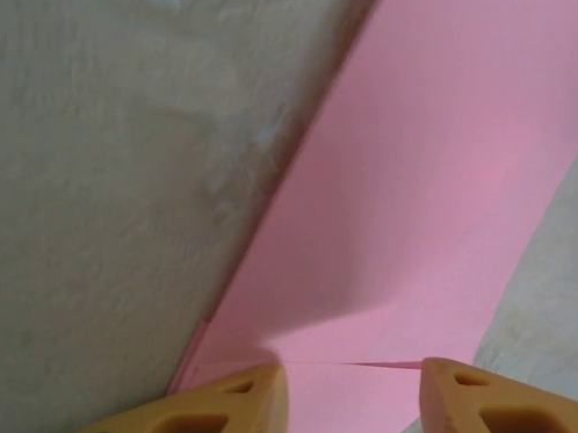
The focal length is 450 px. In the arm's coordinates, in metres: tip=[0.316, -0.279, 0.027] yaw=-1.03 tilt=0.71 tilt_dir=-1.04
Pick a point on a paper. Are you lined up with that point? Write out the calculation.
Paper: at (472, 88)
Where the gripper would land if it went straight down: (318, 351)
Gap right in the picture ≈ 0.042 m
Gap up in the picture ≈ 0.053 m
Picture right, in the arm's axes = (cos(yaw), sin(yaw)) = (cos(-1.03), sin(-1.03)) = (0.515, -0.857)
Picture up, in the arm's axes = (-sin(yaw), cos(yaw)) = (0.857, 0.515)
Move = gap right * picture right + gap up * picture up = 0.042 * (0.515, -0.857) + 0.053 * (0.857, 0.515) = (0.067, -0.009) m
Target = tip + move = (0.316, -0.279) + (0.067, -0.009) = (0.383, -0.288) m
Distance to move = sqrt(0.067^2 + (-0.009)^2) = 0.068 m
Lined up (within 0.02 m)? 0.068 >= 0.02, so no
